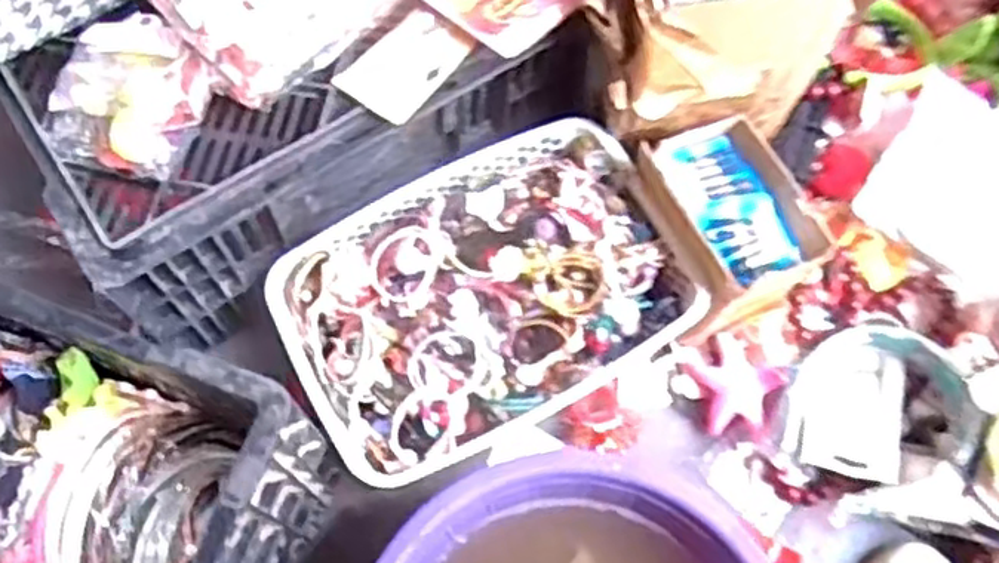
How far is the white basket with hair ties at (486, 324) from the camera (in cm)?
72.0
